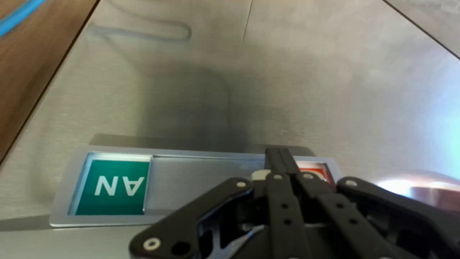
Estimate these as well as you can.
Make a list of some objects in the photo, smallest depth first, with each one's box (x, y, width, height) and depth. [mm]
1. shiny metal object: [49, 146, 294, 81]; 162 mm
2. shiny metal object: [0, 0, 460, 219]; 309 mm

